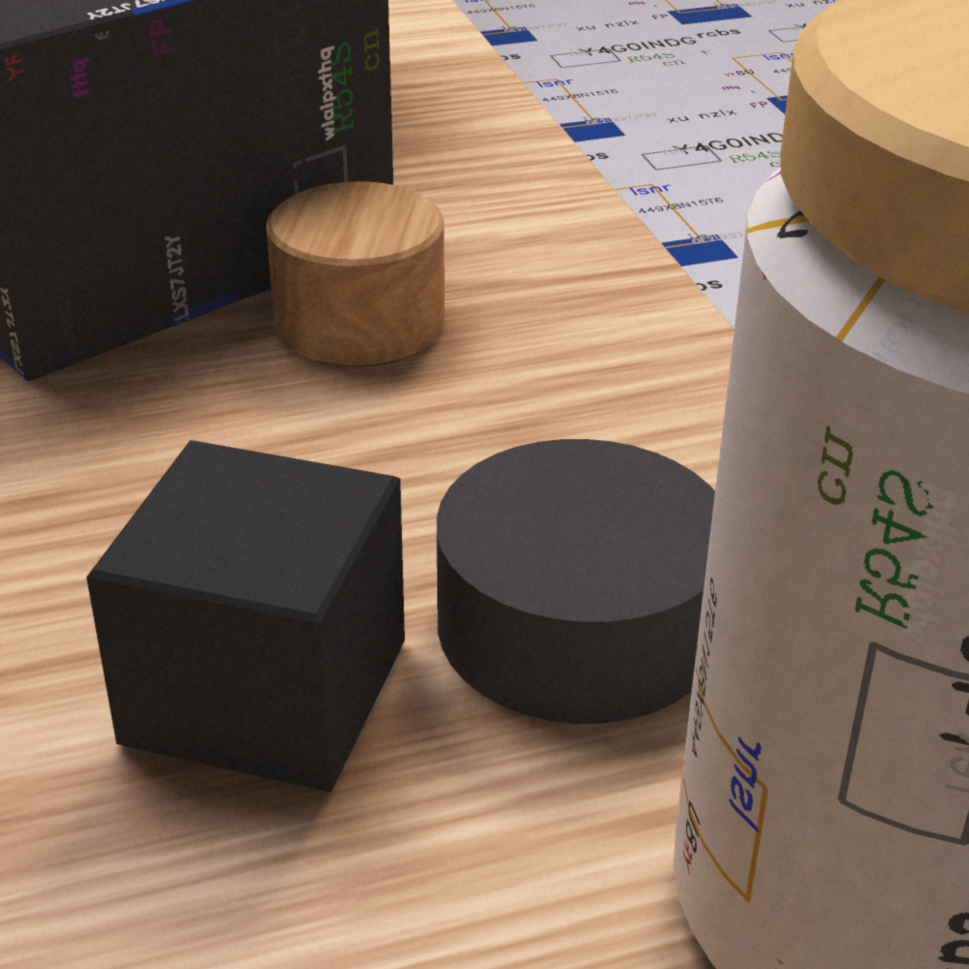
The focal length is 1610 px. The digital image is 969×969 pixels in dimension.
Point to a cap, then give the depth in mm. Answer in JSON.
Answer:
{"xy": [574, 578], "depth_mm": 246}

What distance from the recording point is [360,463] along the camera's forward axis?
30.6 centimetres

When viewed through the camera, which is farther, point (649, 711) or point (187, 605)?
point (649, 711)

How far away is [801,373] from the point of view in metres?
0.154

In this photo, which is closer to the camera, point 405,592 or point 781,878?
point 781,878

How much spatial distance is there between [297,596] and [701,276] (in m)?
1.418

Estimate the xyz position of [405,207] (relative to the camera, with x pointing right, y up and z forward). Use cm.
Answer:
(-1.7, 5.8, 33.7)

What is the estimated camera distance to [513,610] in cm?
24.1

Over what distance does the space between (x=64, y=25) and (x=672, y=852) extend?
0.609 ft

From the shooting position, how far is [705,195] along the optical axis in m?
1.746

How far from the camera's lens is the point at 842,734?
169 millimetres

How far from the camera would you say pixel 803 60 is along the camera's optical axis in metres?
0.152

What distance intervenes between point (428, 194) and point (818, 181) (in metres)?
0.258

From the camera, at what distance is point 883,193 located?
14.0 cm

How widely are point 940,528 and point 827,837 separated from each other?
0.046 meters

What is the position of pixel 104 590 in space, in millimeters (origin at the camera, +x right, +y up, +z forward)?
(-54, -15, 226)

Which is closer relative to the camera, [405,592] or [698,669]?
[698,669]

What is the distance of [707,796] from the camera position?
197mm
